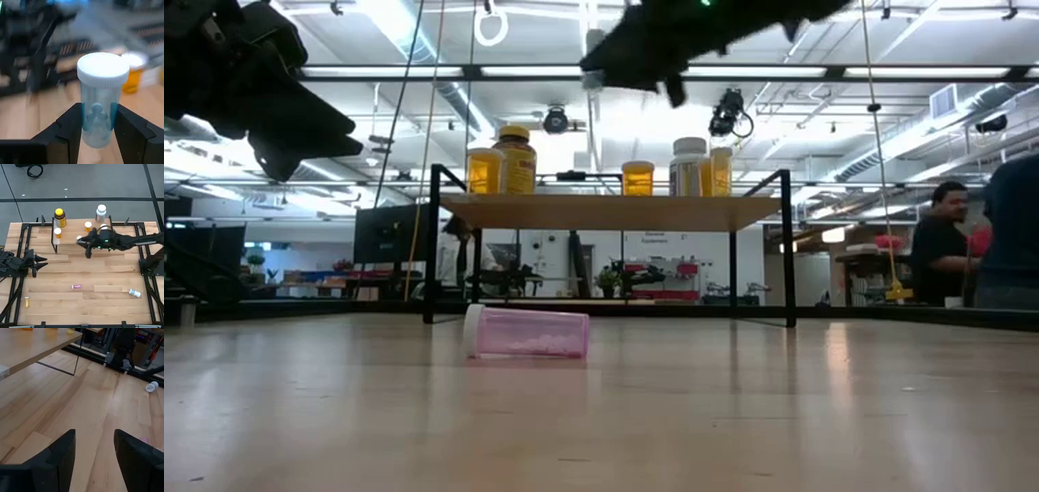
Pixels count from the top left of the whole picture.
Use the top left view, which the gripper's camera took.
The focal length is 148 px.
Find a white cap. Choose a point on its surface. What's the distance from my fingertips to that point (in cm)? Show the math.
Where the fingertips would meet: at (99, 108), depth ≈ 10.9 cm
White cap: at (103, 68), depth ≈ 7.9 cm
Forward = object depth - fingertip depth = 7.9 - 10.9 = -3.0 cm
Right of the fingertips ≈ -0.1 cm
Down from the fingertips ≈ -2.6 cm
Total distance = sqrt(forward^2 + right^2 + down^2) = sqrt((-3.0)^2 + (-0.1)^2 + (-2.6)^2) = 4.0 cm
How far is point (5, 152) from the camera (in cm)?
3.5
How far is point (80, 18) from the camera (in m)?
4.193
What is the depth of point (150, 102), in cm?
26.1
